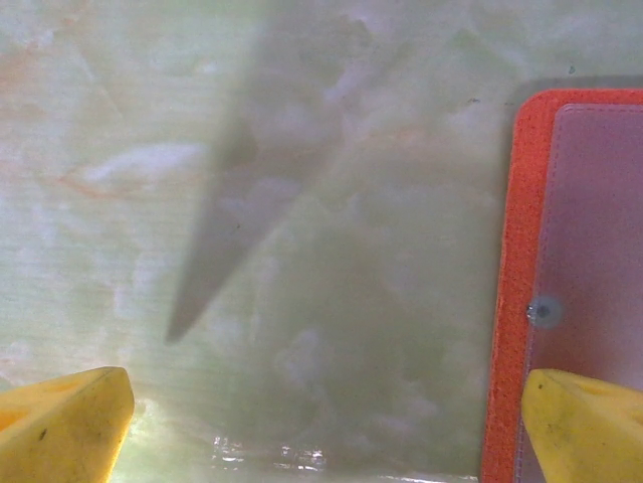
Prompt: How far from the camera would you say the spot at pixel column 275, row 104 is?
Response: About 10 centimeters from the camera.

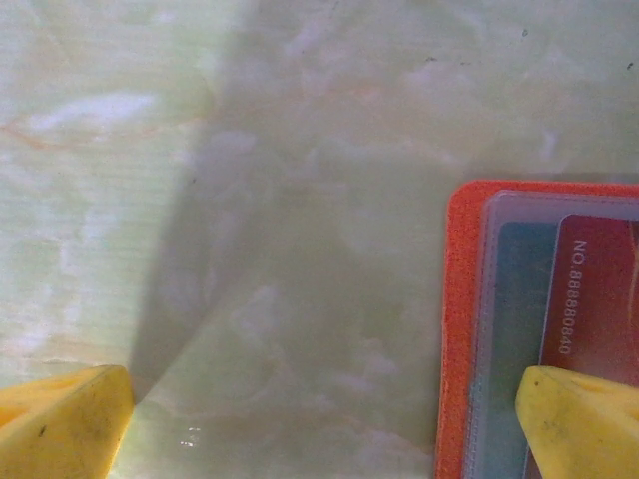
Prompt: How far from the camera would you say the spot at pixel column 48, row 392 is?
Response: About 7 centimeters from the camera.

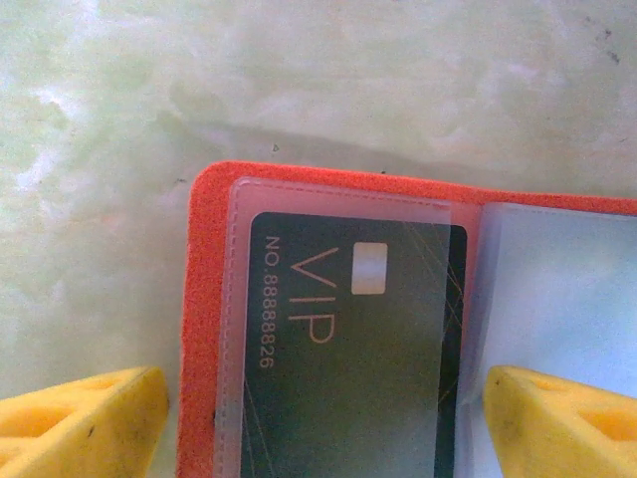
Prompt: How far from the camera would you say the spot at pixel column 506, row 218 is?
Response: About 10 centimeters from the camera.

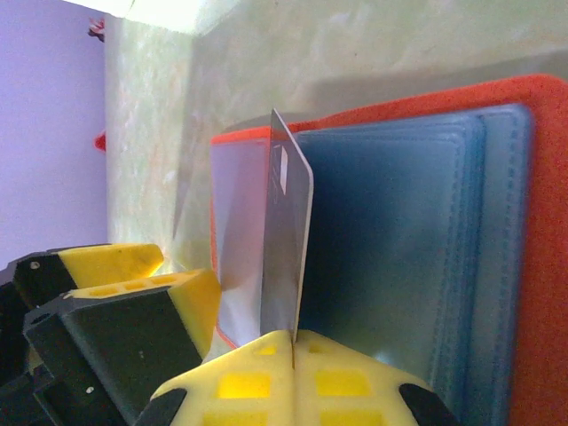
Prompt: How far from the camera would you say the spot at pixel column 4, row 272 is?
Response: About 19 centimeters from the camera.

